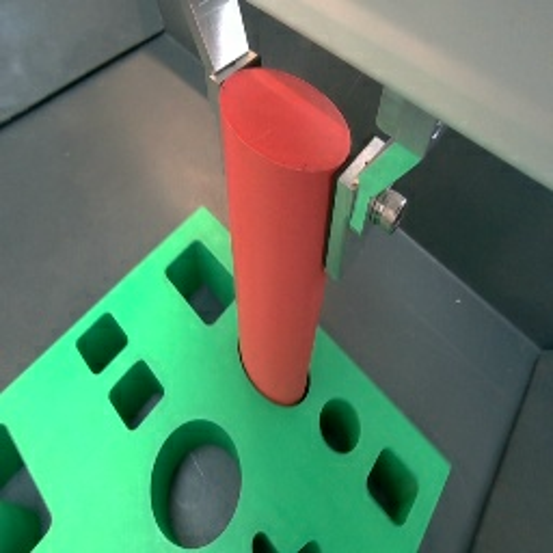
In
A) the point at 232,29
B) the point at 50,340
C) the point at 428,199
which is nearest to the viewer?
the point at 232,29

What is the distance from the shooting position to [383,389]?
277mm

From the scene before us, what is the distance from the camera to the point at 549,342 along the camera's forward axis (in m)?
0.293

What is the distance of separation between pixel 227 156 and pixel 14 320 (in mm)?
265

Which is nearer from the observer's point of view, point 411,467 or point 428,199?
point 411,467

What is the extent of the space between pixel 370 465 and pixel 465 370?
0.454 feet

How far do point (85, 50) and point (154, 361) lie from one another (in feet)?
1.181

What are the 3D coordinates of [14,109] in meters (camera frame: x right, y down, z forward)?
(-0.296, -0.145, 0.385)

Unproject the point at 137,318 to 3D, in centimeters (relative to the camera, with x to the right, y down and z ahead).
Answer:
(-9.4, 2.2, 23.7)

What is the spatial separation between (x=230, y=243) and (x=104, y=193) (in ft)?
0.545

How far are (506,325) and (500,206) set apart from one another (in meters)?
0.091

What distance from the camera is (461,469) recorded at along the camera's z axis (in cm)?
25.4

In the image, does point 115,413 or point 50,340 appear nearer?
point 115,413

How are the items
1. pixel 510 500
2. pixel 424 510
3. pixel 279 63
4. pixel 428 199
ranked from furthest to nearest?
1. pixel 279 63
2. pixel 428 199
3. pixel 510 500
4. pixel 424 510

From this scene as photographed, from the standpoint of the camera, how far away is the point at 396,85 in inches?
3.00

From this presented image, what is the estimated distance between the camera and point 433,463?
0.208 m

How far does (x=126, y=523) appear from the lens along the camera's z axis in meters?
0.184

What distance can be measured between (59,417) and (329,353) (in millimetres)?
175

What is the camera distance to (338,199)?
0.114m

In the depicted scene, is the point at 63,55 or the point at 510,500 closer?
the point at 510,500

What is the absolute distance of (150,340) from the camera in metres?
0.231

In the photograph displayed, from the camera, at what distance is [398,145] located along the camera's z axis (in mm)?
99

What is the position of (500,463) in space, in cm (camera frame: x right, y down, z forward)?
(17.8, 10.9, 25.8)
